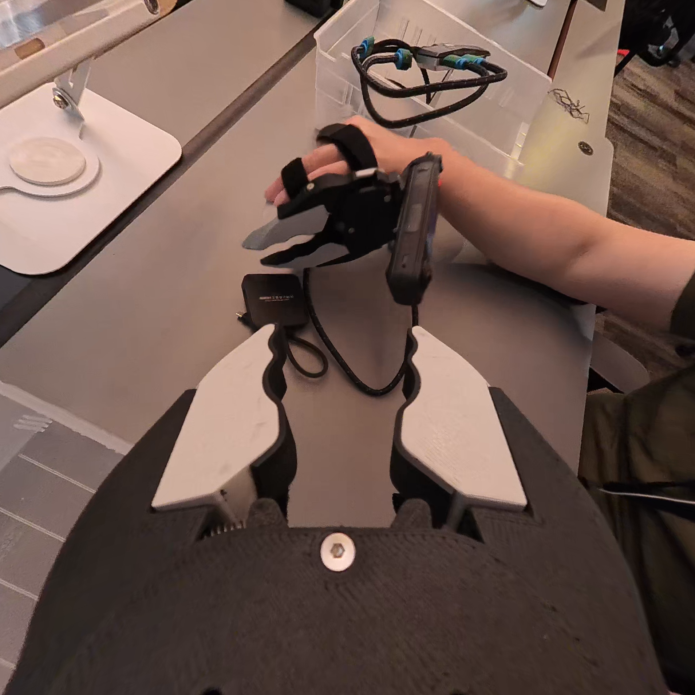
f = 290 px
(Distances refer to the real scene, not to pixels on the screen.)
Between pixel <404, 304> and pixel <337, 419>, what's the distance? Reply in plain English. Looks like 13.8 cm.
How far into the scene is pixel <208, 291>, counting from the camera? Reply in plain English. Estimated at 31.0 cm.
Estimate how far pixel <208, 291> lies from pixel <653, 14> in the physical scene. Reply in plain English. Best guess: 228.0 cm.
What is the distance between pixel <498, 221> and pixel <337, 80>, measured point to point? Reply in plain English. Approximately 25.7 cm.
